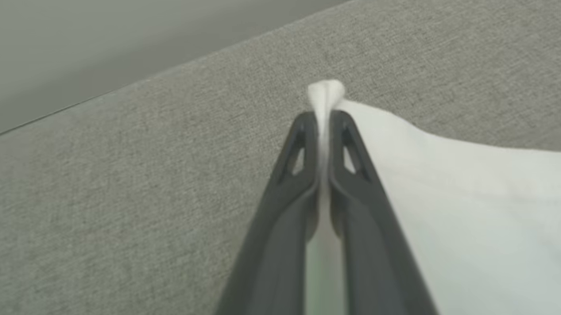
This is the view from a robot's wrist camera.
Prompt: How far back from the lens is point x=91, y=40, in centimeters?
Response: Maybe 42.4cm.

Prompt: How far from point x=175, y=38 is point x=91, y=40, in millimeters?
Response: The distance is about 91mm.

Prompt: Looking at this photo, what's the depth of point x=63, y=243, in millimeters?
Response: Its depth is about 163mm.

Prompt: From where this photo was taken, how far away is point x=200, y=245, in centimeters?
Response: Somewhere near 14.8cm.

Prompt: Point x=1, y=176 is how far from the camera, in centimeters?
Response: Roughly 18.8cm.

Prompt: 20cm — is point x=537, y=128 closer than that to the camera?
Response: Yep.

